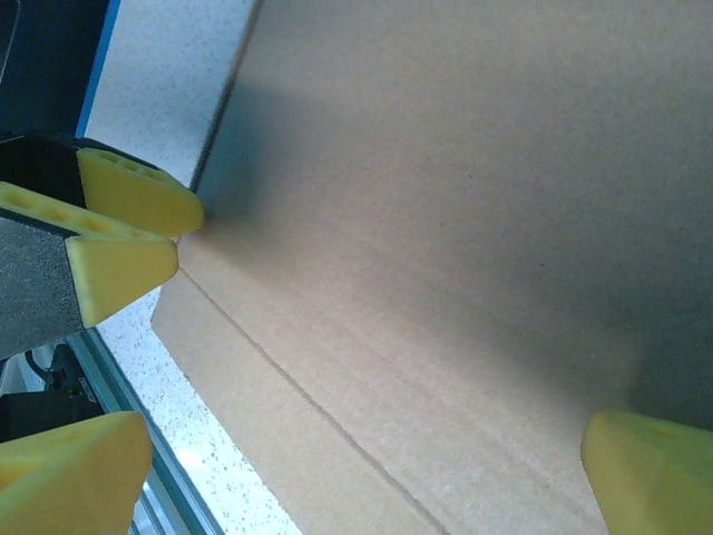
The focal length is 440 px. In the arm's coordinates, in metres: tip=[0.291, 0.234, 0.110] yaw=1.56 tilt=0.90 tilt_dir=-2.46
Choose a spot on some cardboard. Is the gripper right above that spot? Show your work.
Cardboard: pixel (449, 259)
Where the gripper would land: (469, 410)
Error right in the image: about -0.004 m
Error up in the image: about 0.047 m
Image right, in the arm's axes = (cos(yaw), sin(yaw)) = (cos(1.56), sin(1.56)) = (0.011, 1.000)
Image up, in the arm's axes = (-sin(yaw), cos(yaw)) = (-1.000, 0.011)
Move = error right * image right + error up * image up = -0.004 * (0.011, 1.000) + 0.047 * (-1.000, 0.011) = (-0.047, -0.003) m
New position = tip + move = (0.291, 0.234) + (-0.047, -0.003) = (0.244, 0.231) m
Length of the move = sqrt((-0.047)^2 + (-0.003)^2) = 0.047 m
Lined up (within 0.02 m)? 0.047 >= 0.02, so no
